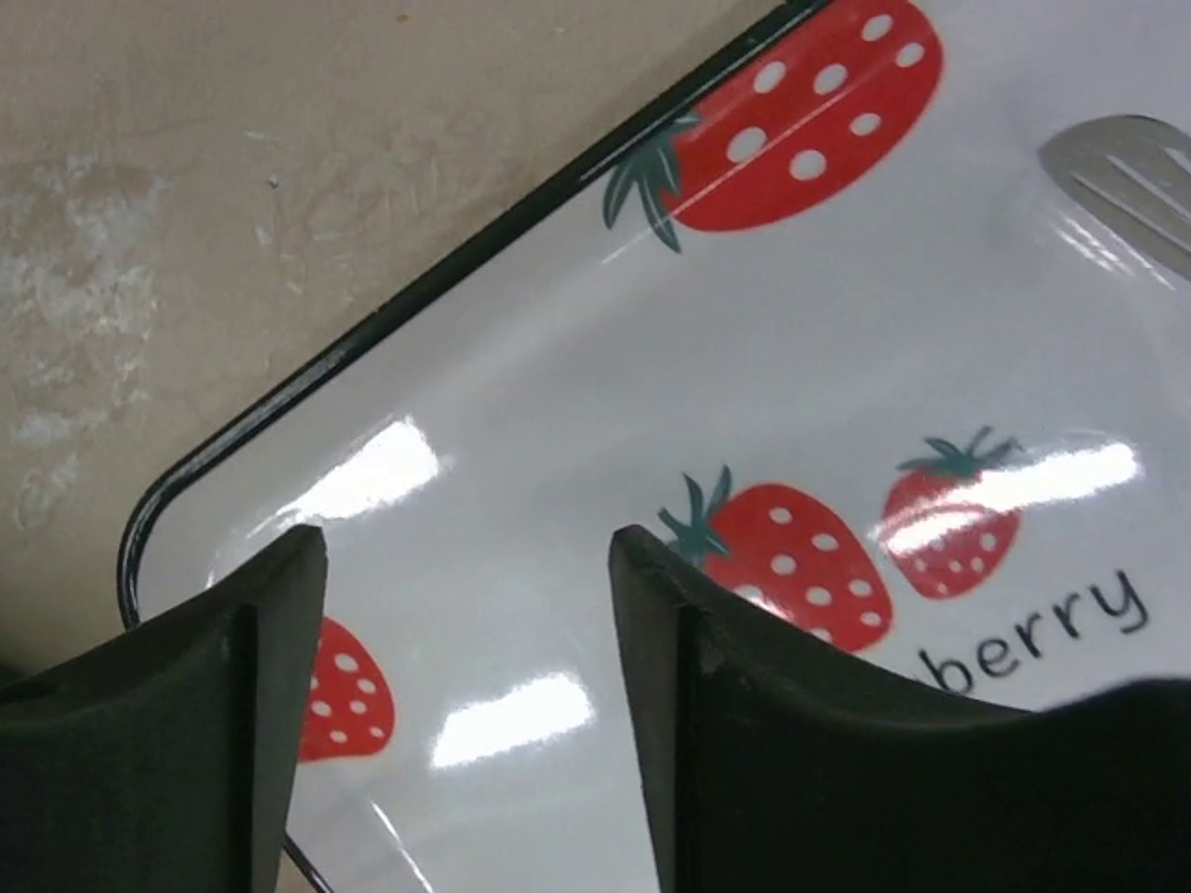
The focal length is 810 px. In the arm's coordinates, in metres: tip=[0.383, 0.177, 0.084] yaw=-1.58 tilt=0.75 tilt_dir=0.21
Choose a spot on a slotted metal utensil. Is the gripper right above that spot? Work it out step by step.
Slotted metal utensil: at (1162, 185)
Where the gripper would land: (522, 476)
Error right in the image ≈ 0.143 m
Error up in the image ≈ 0.071 m
Image right, in the arm's axes = (cos(yaw), sin(yaw)) = (cos(-1.58), sin(-1.58)) = (-0.009, -1.000)
Image up, in the arm's axes = (-sin(yaw), cos(yaw)) = (1.000, -0.009)
Move = error right · image right + error up · image up = 0.143 · (-0.009, -1.000) + 0.071 · (1.000, -0.009) = (0.070, -0.144) m
New position = tip + move = (0.383, 0.177) + (0.070, -0.144) = (0.453, 0.033) m
Distance to move = √(0.070² + (-0.144)²) = 0.160 m
Lined up (within 0.02 m)? 0.160 ≥ 0.02, so no
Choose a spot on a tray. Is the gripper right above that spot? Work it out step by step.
Tray: at (229, 447)
Where the gripper would land: (522, 476)
Error right in the image ≈ -0.082 m
Error up in the image ≈ 0.006 m
Image right, in the arm's axes = (cos(yaw), sin(yaw)) = (cos(-1.58), sin(-1.58)) = (-0.009, -1.000)
Image up, in the arm's axes = (-sin(yaw), cos(yaw)) = (1.000, -0.009)
Move = error right · image right + error up · image up = -0.082 · (-0.009, -1.000) + 0.006 · (1.000, -0.009) = (0.007, 0.082) m
New position = tip + move = (0.383, 0.177) + (0.007, 0.082) = (0.390, 0.259) m
Distance to move = √(0.007² + 0.082²) = 0.082 m
Lined up (within 0.02 m)? 0.082 ≥ 0.02, so no
